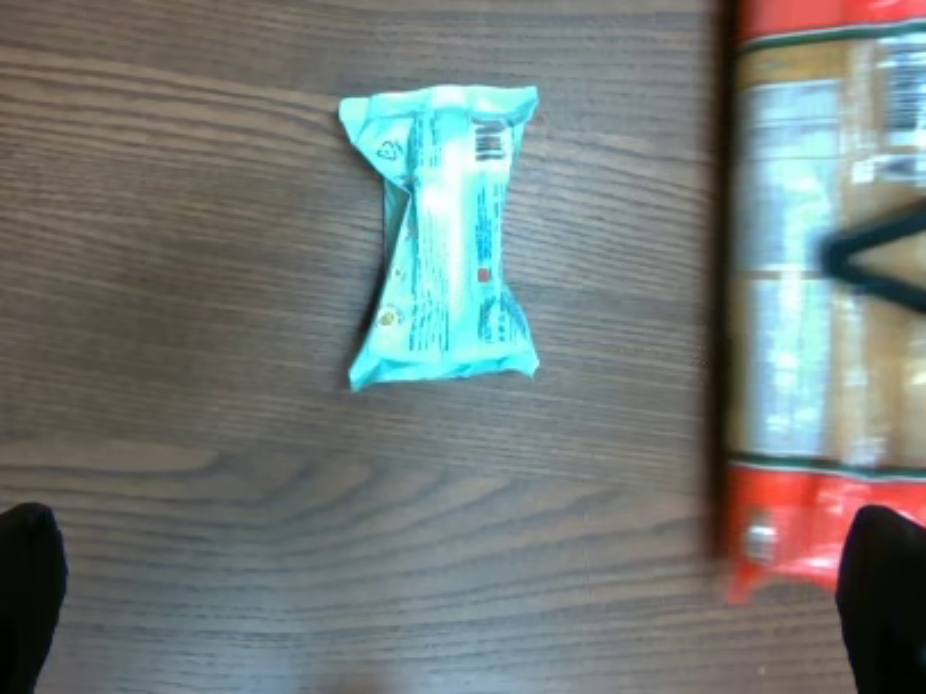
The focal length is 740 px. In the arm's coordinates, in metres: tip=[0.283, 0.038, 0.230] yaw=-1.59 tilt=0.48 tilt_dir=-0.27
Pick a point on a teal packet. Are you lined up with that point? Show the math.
Teal packet: pixel (440, 135)
Spot straight below the gripper: (371, 370)
Error right in the image ≈ 0.027 m
Error up in the image ≈ 0.097 m
Image right, in the arm's axes = (cos(yaw), sin(yaw)) = (cos(-1.59), sin(-1.59)) = (-0.019, -1.000)
Image up, in the arm's axes = (-sin(yaw), cos(yaw)) = (1.000, -0.019)
Move = error right × image right + error up × image up = 0.027 × (-0.019, -1.000) + 0.097 × (1.000, -0.019) = (0.096, -0.029) m
Target = tip + move = (0.283, 0.038) + (0.096, -0.029) = (0.379, 0.009) m
Length of the move = √(0.096² + (-0.029)²) = 0.100 m
Lined up (within 0.02 m)? 0.100 ≥ 0.02, so no
